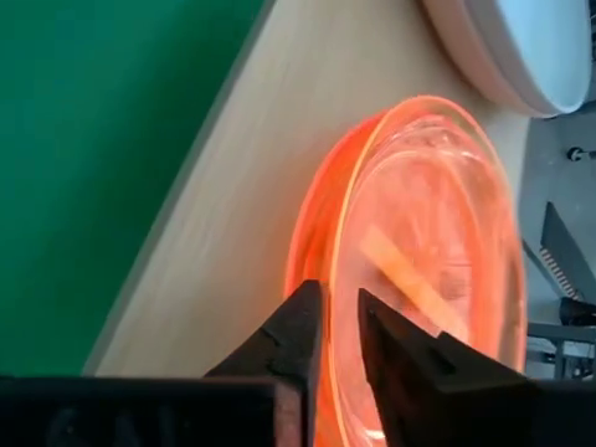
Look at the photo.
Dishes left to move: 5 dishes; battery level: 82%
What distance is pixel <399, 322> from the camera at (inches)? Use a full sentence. Pixel <399, 322> is at a depth of 3.1 in.
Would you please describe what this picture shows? A dark gripper is positioned around the rim of a translucent orange dish on a pale surface, with white dishware at the top right and a green area on the left.
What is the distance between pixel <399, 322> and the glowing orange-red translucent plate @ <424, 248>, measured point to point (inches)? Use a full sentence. The direct distance between pixel <399, 322> and the glowing orange-red translucent plate @ <424, 248> works out to 4.5 in.
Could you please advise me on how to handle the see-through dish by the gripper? Hold it gently but securely by the rim so that it doesn't slip or crack.
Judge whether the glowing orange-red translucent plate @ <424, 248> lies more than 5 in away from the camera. yes
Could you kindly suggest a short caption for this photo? Gripper at an orange dish
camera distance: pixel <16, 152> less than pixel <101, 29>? yes
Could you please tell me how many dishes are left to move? There are 5 dishes left to move.
